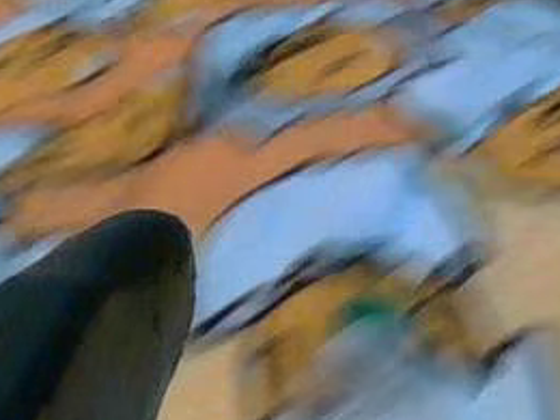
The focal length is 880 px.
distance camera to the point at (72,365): 73 mm.
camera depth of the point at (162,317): 99 mm.
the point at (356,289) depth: 340 mm.
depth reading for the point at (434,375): 298 mm.
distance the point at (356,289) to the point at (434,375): 55 mm.
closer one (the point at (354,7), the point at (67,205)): The point at (67,205).
